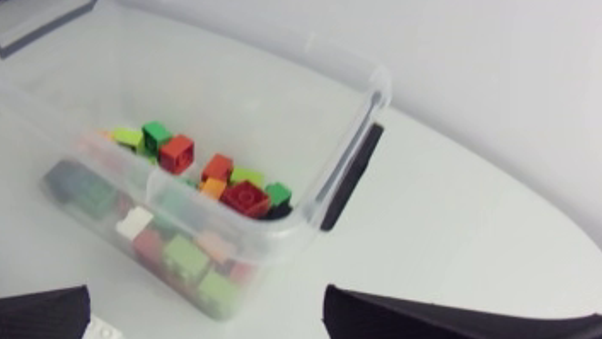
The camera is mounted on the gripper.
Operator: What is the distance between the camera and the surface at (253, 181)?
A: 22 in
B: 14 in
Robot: B
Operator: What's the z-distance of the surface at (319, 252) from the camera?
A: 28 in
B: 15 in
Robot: B
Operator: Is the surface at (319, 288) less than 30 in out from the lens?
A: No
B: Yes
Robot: B
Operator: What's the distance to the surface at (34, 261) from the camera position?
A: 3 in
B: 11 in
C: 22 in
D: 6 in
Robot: B
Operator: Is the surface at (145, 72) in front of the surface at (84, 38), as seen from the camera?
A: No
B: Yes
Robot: A
